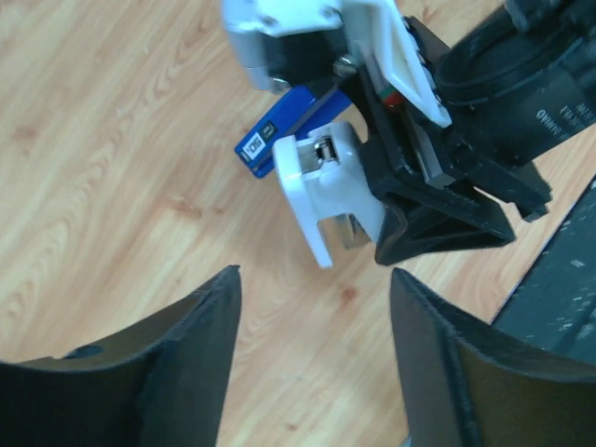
Q1. How far would I have to move to get from the spot at (282, 110) to the spot at (189, 179) in a straight line, in inches? Roughly is fine. Number only.
A1. 5

Q2. How far would I have to move to get from the spot at (259, 332) to the spot at (442, 393) in a straight line, in inches? Roughly is fine. Number only.
A2. 12

Q3. How far would I have to move to get from the spot at (424, 413) to the spot at (490, 124) in a straight line, in inches? Roughly is fine. Number only.
A3. 4

Q4. What is the depth value of the spot at (259, 332), in inches? Roughly is fine. Number only.
A4. 15

